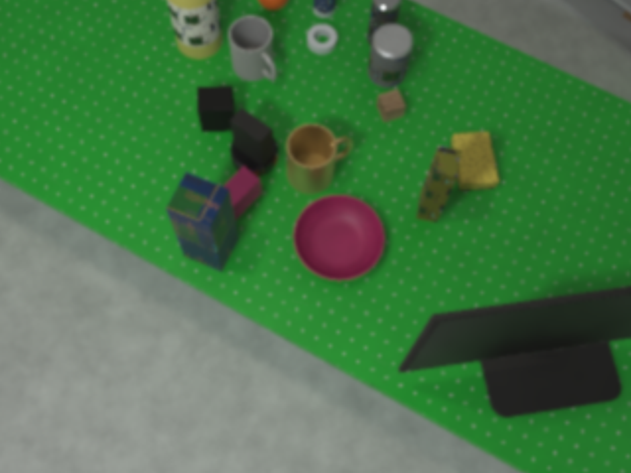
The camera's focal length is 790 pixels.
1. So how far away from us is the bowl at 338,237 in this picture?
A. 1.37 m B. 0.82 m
A
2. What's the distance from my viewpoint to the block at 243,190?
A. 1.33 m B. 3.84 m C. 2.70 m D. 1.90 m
A
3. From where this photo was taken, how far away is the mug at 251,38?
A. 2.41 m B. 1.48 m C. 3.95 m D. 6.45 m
B
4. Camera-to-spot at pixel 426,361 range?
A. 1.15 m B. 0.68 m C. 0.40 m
A
